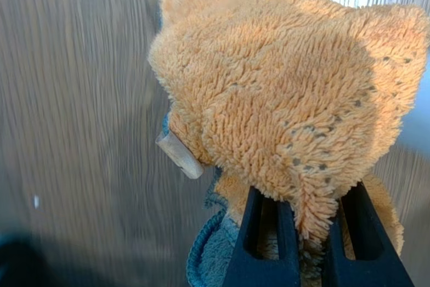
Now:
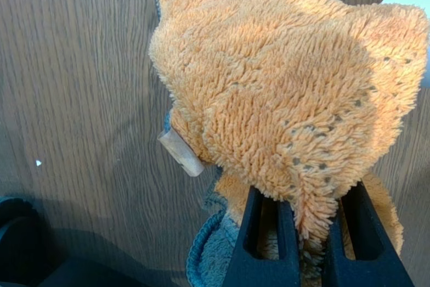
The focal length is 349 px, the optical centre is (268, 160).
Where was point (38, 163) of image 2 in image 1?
[37, 201]
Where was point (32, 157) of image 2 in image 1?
[30, 196]
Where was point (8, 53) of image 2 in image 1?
[9, 98]
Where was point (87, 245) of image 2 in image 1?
[84, 280]
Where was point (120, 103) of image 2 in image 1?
[118, 146]
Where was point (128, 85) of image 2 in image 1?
[126, 129]
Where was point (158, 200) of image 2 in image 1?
[155, 238]
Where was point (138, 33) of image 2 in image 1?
[137, 80]
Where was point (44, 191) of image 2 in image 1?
[41, 229]
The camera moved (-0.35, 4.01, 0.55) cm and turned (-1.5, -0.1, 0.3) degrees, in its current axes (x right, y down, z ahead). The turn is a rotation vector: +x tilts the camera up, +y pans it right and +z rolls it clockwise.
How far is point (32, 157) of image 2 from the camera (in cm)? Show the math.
Same point in image 1: (30, 196)
Lens distortion: small
Without the rotation = (30, 196) rotated by (1.5, 0.1, -0.3) degrees = (32, 188)
Disparity in y = 188 - 157 = 31 px
Pixels from centre = 188 - 160 = 28 px
Depth = (focal length · move down - pixels from centre · move ahead) / disparity = (349 · 4.01 - 28 · 0.55) / 31 = (1399.49 - 15.4) / 31 = 1384.09 / 31 = 44.6 cm
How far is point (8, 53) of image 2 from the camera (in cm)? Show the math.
Same point in image 1: (9, 98)
Lens distortion: small
Without the rotation = (9, 98) rotated by (1.5, 0.1, -0.3) degrees = (8, 90)
Disparity in y = 90 - 53 = 37 px
Pixels from centre = 90 - 160 = -70 px
Depth = (focal length · move down - pixels from centre · move ahead) / disparity = (349 · 4.01 - (-70) · 0.55) / 37 = (1399.49 - (-38.5)) / 37 = 1437.99 / 37 = 38.9 cm
